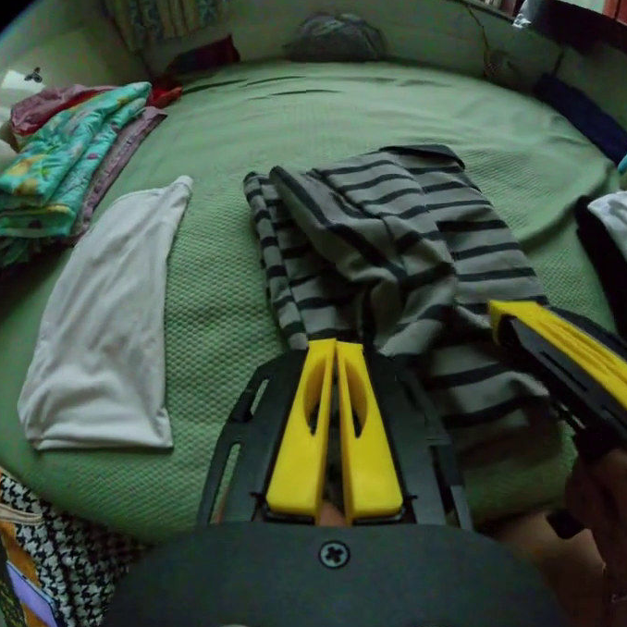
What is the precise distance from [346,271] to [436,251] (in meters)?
0.07

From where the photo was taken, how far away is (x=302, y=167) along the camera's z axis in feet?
1.05

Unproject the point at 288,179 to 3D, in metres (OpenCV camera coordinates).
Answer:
(-0.026, -0.129, 0.237)

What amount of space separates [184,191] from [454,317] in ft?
1.13

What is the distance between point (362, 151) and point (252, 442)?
15.39 inches

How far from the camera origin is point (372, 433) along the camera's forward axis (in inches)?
2.91

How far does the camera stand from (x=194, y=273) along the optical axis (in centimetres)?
25.2

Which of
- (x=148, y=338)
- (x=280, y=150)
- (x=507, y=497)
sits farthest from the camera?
(x=280, y=150)

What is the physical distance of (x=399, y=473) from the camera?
61mm

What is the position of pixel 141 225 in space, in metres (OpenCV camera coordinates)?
(-0.214, -0.117, 0.281)

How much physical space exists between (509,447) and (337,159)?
1.264 ft

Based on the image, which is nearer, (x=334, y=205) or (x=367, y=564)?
(x=367, y=564)

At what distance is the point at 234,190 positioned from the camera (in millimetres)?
309

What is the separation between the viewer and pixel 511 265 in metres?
0.20

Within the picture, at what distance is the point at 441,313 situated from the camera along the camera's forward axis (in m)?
0.16

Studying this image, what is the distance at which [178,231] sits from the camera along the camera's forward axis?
286 millimetres

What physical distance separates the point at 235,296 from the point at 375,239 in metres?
0.13

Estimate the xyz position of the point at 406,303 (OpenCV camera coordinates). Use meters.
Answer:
(0.065, -0.008, 0.175)

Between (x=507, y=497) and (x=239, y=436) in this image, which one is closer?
(x=239, y=436)

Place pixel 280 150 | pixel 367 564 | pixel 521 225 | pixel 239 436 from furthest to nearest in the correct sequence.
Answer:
pixel 280 150 → pixel 521 225 → pixel 239 436 → pixel 367 564

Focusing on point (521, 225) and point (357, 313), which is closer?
point (357, 313)

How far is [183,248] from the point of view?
0.27m

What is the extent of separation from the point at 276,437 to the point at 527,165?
56.8 cm
